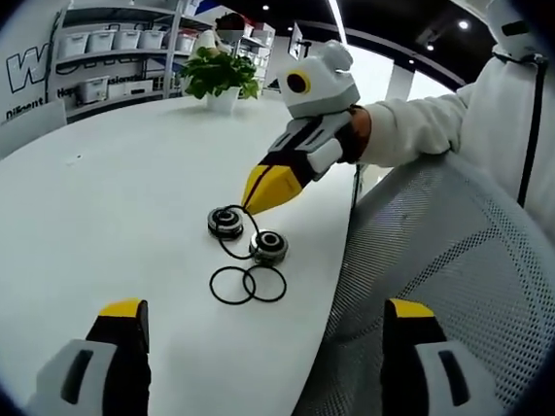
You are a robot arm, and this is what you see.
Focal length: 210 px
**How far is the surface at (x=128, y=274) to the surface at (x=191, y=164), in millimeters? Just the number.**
259

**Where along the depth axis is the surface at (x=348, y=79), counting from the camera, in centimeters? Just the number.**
16.9

